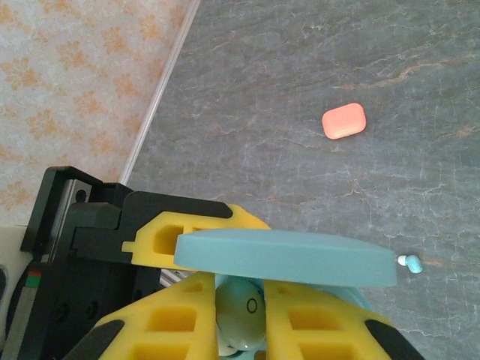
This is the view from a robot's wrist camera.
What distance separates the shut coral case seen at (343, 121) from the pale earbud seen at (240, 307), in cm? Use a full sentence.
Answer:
The actual distance between the shut coral case seen at (343, 121) and the pale earbud seen at (240, 307) is close to 38.6 centimeters.
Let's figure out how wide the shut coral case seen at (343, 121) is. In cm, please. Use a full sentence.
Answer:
The shut coral case seen at (343, 121) is approximately 5.9 centimeters in width.
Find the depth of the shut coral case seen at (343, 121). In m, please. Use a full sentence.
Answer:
The camera sees the shut coral case seen at (343, 121) at a depth of 0.423 meters.
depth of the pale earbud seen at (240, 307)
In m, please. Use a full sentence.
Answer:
Along the camera's viewing axis, the pale earbud seen at (240, 307) is 0.086 meters out.
